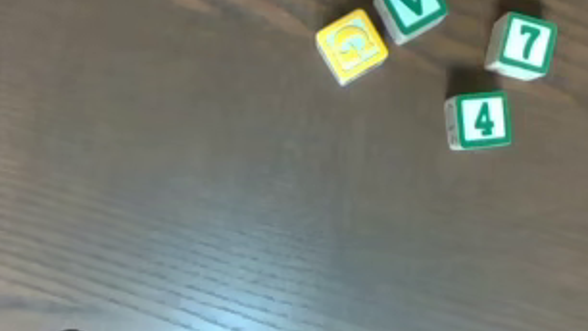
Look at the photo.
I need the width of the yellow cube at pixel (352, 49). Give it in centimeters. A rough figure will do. 3 centimeters
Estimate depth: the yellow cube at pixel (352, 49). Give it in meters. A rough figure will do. 0.34 meters
